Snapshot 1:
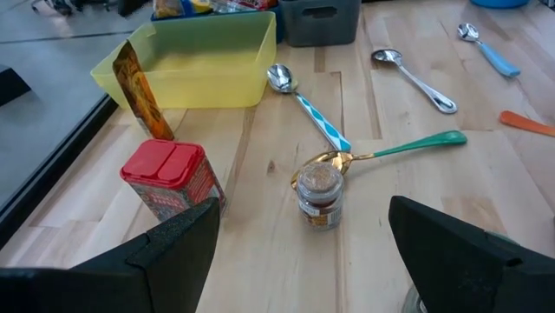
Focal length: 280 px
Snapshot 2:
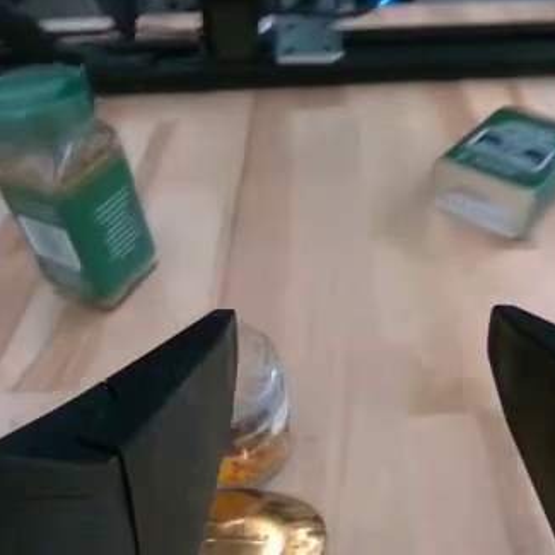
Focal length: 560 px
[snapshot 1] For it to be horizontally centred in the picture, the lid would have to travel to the right.
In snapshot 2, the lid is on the left.
